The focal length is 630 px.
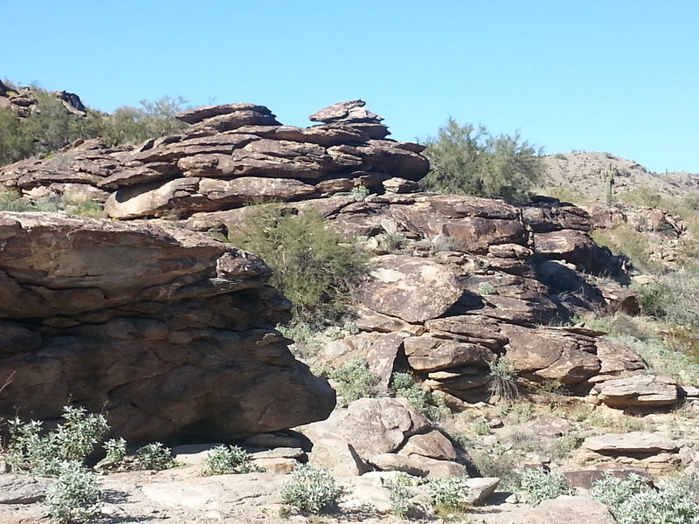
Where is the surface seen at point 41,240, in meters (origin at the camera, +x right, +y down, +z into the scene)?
(-2.75, -0.19, 5.67)

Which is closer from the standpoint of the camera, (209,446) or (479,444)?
(209,446)

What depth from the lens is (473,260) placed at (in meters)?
17.6

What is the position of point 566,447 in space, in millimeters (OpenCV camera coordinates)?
(4034, 3450, 11781)

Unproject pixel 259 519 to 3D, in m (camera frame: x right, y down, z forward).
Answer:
(-0.68, 1.96, 4.84)

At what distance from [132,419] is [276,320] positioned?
6.92ft

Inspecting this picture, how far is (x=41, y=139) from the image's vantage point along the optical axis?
2903 centimetres

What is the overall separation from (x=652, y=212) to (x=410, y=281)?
20570 millimetres

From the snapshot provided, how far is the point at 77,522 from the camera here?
424cm

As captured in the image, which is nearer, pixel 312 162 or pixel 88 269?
pixel 88 269

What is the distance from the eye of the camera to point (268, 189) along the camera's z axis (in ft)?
65.5

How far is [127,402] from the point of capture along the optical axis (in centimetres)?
674

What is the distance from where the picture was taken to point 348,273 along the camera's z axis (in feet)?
53.6

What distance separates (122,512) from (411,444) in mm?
5263

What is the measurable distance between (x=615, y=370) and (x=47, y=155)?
23.4m

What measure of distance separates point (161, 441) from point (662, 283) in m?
20.8

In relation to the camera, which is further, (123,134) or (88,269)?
(123,134)

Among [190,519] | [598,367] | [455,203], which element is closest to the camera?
[190,519]

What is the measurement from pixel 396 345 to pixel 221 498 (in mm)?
8937

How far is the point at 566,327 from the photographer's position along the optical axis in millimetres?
15195

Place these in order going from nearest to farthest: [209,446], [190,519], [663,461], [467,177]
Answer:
[190,519]
[209,446]
[663,461]
[467,177]

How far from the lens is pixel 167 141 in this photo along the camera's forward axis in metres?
22.2

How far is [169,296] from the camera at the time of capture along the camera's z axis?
6.82m
